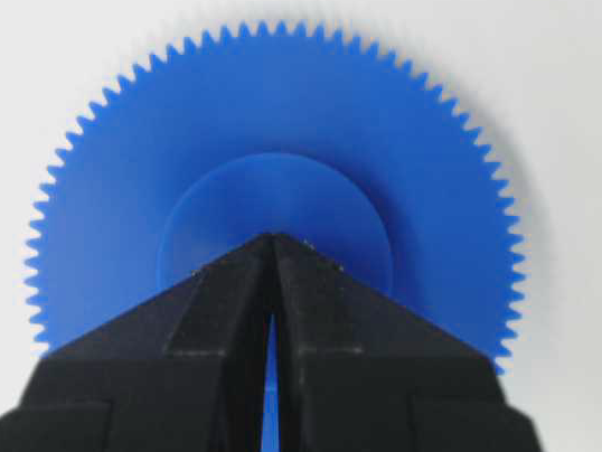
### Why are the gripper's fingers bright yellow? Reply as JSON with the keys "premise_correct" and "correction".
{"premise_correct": false, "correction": "The gripper's fingers are black, not bright yellow."}

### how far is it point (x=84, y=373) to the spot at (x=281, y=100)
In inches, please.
4.5 inches

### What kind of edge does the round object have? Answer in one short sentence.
Its outer edge is lined with small pointed teeth.

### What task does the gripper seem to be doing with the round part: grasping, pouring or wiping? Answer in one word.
Grasping

